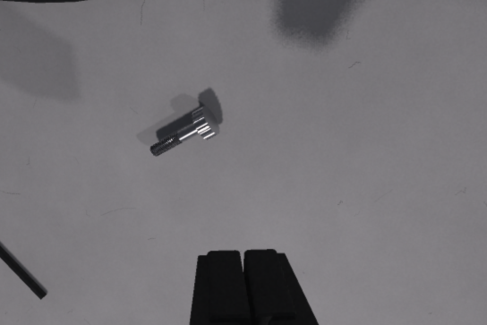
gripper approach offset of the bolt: 90 millimeters
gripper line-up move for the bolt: 10 millimeters left, then 21 millimeters up
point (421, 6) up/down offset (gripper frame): 70 millimeters up
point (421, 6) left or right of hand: Right
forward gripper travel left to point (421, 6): 79 millimeters
